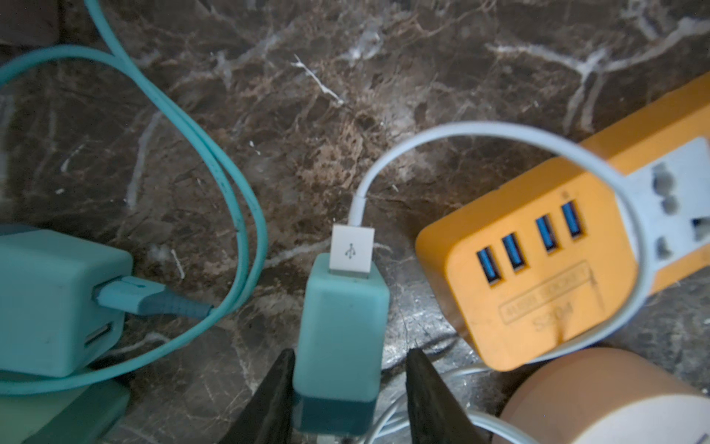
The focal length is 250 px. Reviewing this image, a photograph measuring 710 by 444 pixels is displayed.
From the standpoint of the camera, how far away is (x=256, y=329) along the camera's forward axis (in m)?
0.11

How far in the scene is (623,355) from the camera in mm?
113

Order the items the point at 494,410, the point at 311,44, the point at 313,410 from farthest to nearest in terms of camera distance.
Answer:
the point at 494,410, the point at 311,44, the point at 313,410

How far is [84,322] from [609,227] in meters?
0.18

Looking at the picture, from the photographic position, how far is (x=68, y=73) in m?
0.10

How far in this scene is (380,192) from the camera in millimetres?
108

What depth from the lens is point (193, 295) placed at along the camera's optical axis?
109mm

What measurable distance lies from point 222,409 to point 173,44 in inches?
5.86

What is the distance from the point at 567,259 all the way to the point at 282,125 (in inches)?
4.53

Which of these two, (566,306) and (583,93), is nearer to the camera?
(566,306)

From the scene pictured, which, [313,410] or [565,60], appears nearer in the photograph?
[313,410]

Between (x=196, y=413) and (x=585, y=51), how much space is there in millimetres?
230

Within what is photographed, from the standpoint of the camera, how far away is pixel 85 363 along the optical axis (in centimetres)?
9.1

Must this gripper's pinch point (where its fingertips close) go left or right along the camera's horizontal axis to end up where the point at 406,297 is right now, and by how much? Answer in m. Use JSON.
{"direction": "right", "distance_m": 0.026}

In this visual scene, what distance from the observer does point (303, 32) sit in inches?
3.91

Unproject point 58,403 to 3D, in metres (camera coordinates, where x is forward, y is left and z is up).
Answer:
(0.090, 0.107, -0.062)

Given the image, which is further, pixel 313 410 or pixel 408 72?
pixel 408 72

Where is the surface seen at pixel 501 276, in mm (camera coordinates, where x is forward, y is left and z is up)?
(85, -51, -17)

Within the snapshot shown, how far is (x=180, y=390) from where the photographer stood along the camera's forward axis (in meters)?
0.11

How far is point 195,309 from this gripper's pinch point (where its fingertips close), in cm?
6.3

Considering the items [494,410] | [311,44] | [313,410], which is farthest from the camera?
[494,410]

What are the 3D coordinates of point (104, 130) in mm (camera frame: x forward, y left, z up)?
(100, 99, 34)

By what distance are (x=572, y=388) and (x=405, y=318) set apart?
7.4 centimetres

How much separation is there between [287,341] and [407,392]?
5.5 centimetres

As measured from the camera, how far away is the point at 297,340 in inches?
4.49

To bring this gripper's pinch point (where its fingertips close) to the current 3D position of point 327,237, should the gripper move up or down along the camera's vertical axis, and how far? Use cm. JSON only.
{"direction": "up", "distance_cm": 4.5}

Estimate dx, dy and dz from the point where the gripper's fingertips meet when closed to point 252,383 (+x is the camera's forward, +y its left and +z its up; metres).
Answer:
(0.021, 0.045, -0.019)
